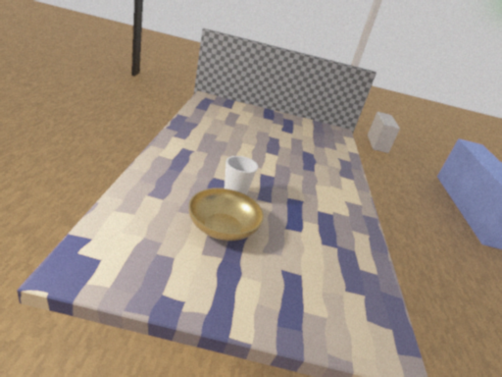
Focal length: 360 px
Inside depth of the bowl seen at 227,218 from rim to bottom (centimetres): 3.7 cm
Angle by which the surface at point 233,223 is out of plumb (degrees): 89°
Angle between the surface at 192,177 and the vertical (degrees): 90°
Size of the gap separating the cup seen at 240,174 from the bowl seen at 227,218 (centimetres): 1.5 cm
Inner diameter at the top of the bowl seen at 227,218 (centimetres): 13.3 cm
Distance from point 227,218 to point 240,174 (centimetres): 9.1 cm
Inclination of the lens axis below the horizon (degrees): 31°
